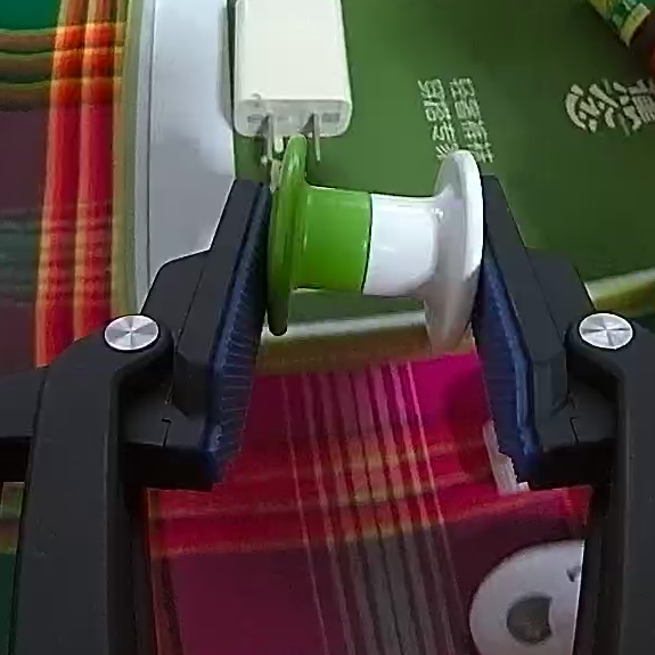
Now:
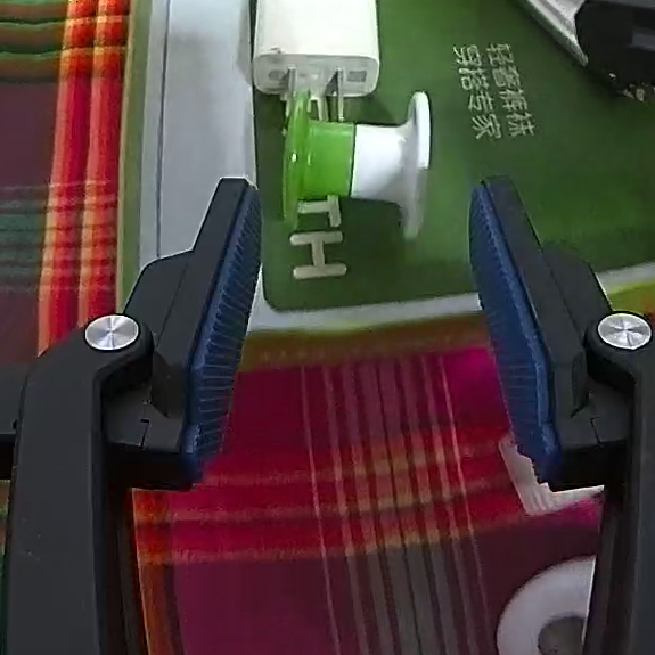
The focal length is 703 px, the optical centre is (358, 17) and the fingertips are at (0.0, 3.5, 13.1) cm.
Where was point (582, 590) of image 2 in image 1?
[549, 575]
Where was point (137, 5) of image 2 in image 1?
[124, 38]
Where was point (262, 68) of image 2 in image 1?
[242, 112]
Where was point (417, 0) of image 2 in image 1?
[384, 36]
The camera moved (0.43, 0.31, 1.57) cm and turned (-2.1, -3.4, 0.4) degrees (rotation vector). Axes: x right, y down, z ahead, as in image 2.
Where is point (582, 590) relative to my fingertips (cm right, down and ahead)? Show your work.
Same point in image 1: (549, 575)
Lens distortion: too large to triangulate
Estimated depth ≈ 9.7 cm
Right of the camera ≈ 4.3 cm
Down from the camera ≈ 11.1 cm
From the fingertips = (right, down, depth) - fingertips = (4.3, 11.1, 9.7) - (0.0, 3.5, 13.1) = (4.3, 7.6, -3.4) cm
Would closing now pinch that exact spot? no
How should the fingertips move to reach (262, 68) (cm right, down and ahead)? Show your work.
Same point in image 1: (242, 112)
Lens distortion: small
Without the rotation = (242, 112) rotated by (2.1, 3.4, -0.4) degrees = (285, 86)
Parallax in x = 285 - 262 = 23 px
Pixels from centre = 285 - 358 = -73 px
Depth = (focal length × move right - pixels from centre × move ahead) / parallax = (703 × 0.43 - (-73) × 1.57) / 23 = (302.29 - (-114.61)) / 23 = 416.9 / 23 = 18.1 cm
Right of the camera = (x - centre x) × depth / focal length = (262 - 358) × 18.1 / 703 = -2.5 cm
Down from the camera = (y - centre y) × depth / focal length = (68 - 17) × 18.1 / 703 = 1.3 cm
From the fingertips = (right, down, depth) - fingertips = (-2.5, 1.3, 18.1) - (0.0, 3.5, 13.1) = (-2.5, -2.2, 5.0) cm
Would closing now pinch that exact spot? no
